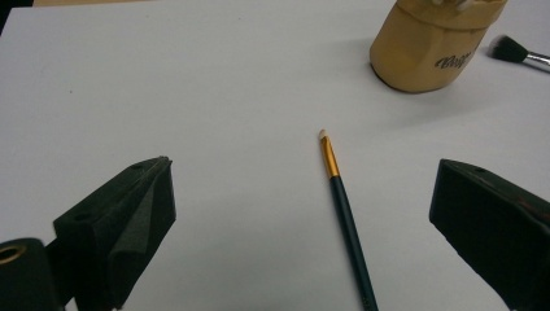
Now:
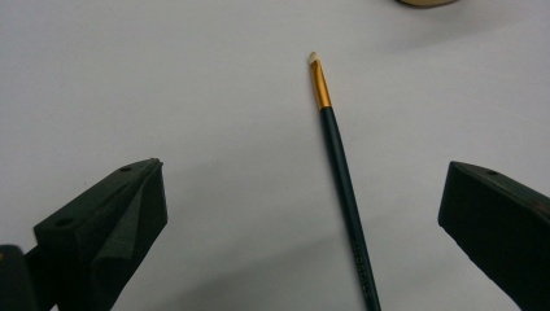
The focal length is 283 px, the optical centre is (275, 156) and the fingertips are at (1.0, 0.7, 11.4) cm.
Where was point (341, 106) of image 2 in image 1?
[348, 177]
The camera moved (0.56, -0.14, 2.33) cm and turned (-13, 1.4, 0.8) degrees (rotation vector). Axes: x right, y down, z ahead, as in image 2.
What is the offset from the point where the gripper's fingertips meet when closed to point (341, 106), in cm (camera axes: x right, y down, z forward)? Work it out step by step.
Match in image 1: (348, 177)
Lens distortion: small
Without the rotation = (348, 177) rotated by (13, -1.4, -0.8) degrees = (341, 111)
Shift in y = 111 - 106 = 5 px, too small to triangulate
Depth ~ 16.2 cm
Right of the camera = (x - centre x) * depth / focal length = (341 - 275) * 16.2 / 283 = 3.8 cm
Down from the camera = (y - centre y) * depth / focal length = (106 - 156) * 16.2 / 283 = -2.9 cm
Offset = (right, down, depth) - fingertips = (3.8, -2.9, 16.2) - (1.0, 0.7, 11.4) = (2.8, -3.6, 4.8) cm
Between the fingers? no
